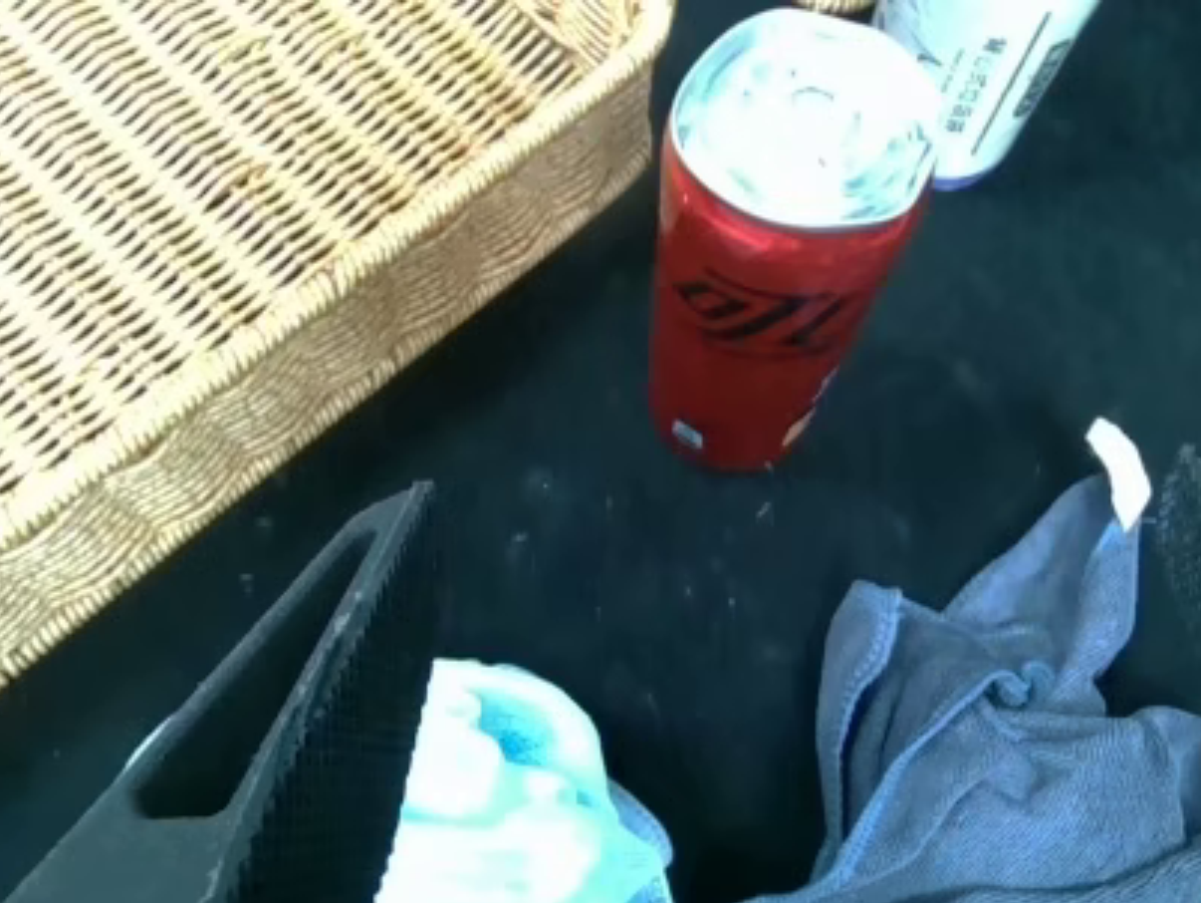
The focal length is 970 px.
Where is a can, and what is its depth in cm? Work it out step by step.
Pixel: (799, 148)
Edge pixels: (662, 214), (888, 271)
Size in the image = √((888 - 662)² + (271 - 214)²) = 233 px
Actual size ≈ 4.9 cm
Distance from the camera = focal length · actual size / size in the image = 970 · 4.9 / 233 = 20.4 cm
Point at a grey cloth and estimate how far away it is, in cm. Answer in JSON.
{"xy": [1038, 820], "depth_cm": 25.9}
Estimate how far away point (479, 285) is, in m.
0.313
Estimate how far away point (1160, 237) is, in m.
0.368
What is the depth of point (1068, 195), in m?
0.367
